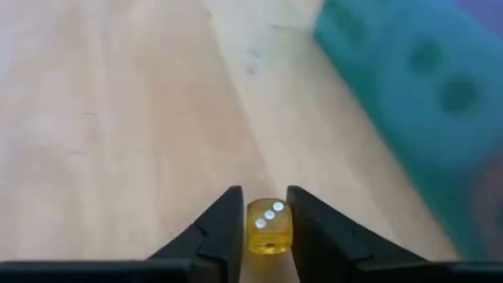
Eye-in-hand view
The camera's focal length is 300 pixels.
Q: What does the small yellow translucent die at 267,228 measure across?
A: 1.4 cm
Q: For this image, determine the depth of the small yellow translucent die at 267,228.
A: 9.1 cm
